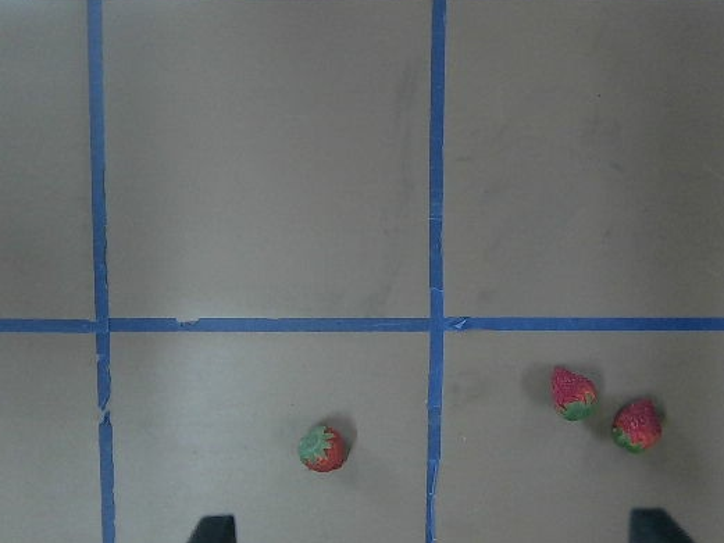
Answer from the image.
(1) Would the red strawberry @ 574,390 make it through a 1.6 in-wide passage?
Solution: Yes.
